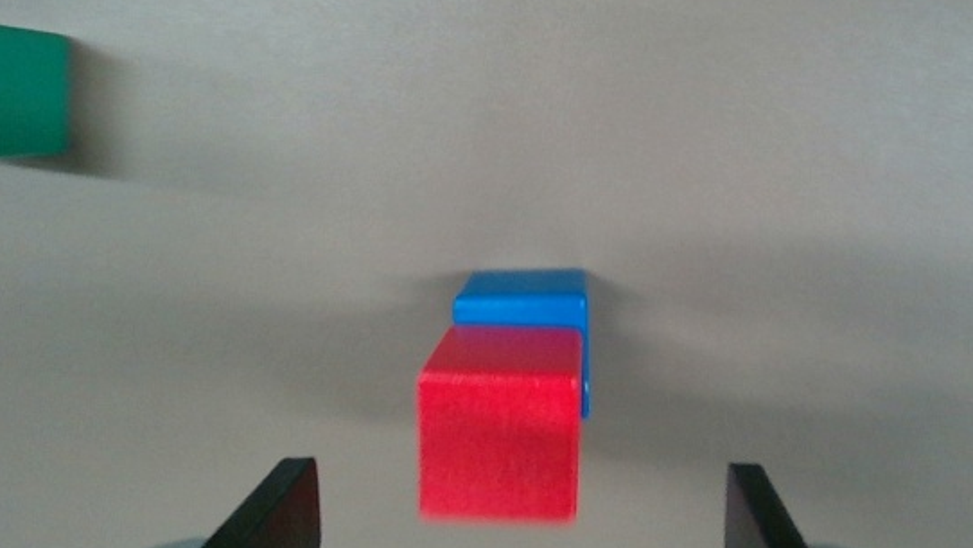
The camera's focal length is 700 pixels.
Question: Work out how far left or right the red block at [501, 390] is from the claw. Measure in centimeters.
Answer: Something like 1.1 cm left.

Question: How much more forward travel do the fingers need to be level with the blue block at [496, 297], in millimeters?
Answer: Still 99 mm.

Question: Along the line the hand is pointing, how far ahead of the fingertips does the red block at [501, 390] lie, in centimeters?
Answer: Roughly 4.2 cm.

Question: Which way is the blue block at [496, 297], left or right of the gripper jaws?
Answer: Hmm, left.

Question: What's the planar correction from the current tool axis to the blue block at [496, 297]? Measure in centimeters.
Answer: Move 1.8 cm left and 2.3 cm up.

